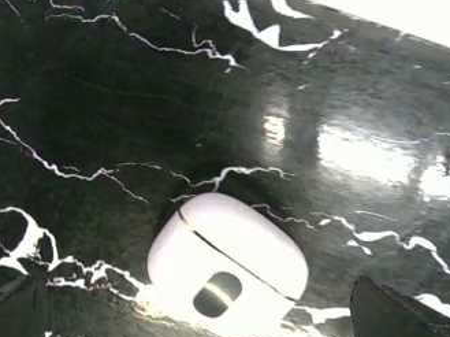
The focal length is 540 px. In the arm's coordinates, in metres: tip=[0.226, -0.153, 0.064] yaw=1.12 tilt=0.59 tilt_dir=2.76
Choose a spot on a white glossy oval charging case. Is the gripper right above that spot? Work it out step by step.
White glossy oval charging case: at (220, 265)
Where the gripper would land: (201, 248)
Offset right in the picture ≈ 0.007 m
Offset up in the picture ≈ -0.005 m
Picture right, in the arm's axes = (cos(yaw), sin(yaw)) = (cos(1.12), sin(1.12)) = (0.436, 0.900)
Picture up, in the arm's axes = (-sin(yaw), cos(yaw)) = (-0.900, 0.436)
Move = offset right * picture right + offset up * picture up = 0.007 * (0.436, 0.900) + (-0.005) * (-0.900, 0.436) = (0.008, 0.004) m
New position = tip + move = (0.226, -0.153) + (0.008, 0.004) = (0.234, -0.149) m
Length of the move = sqrt(0.008^2 + 0.004^2) = 0.009 m
Lined up (within 0.02 m)? 0.009 < 0.02, so yes
